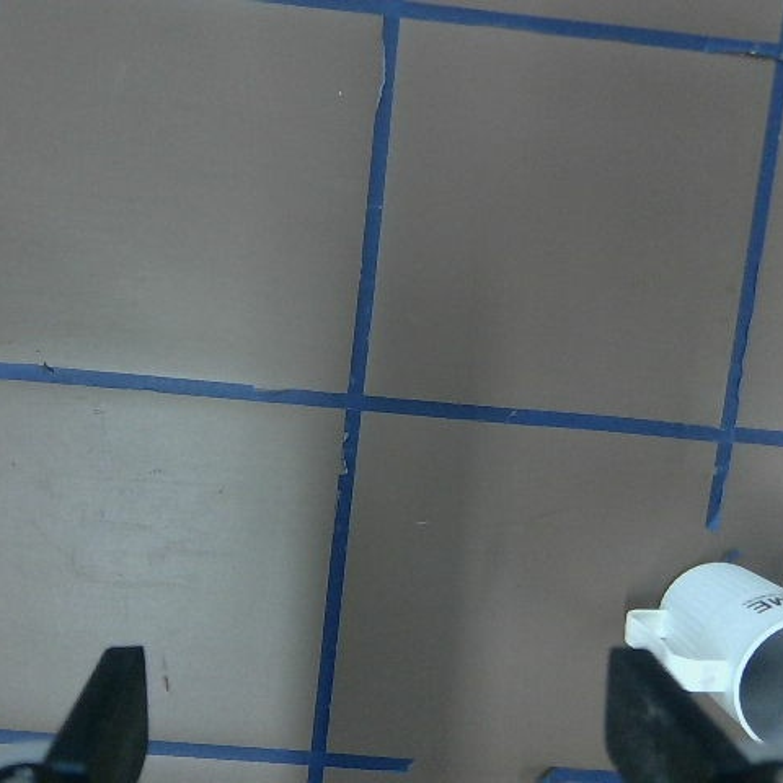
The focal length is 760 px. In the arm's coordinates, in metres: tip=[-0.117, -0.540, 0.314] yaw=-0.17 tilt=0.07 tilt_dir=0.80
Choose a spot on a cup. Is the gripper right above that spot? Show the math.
Cup: at (738, 640)
Going straight down, the gripper lands at: (317, 457)
Gap right in the image ~ 0.222 m
Gap up in the image ~ -0.094 m
Image right, in the arm's axes = (cos(yaw), sin(yaw)) = (cos(-0.17), sin(-0.17)) = (0.986, -0.169)
Image up, in the arm's axes = (-sin(yaw), cos(yaw)) = (0.169, 0.986)
Move = gap right * image right + gap up * image up = 0.222 * (0.986, -0.169) + (-0.094) * (0.169, 0.986) = (0.203, -0.130) m
New position = tip + move = (-0.117, -0.540) + (0.203, -0.130) = (0.086, -0.670) m
Distance to move = sqrt(0.203**2 + (-0.130)**2) = 0.241 m
Lined up (within 0.02 m)? 0.241 >= 0.02, so no
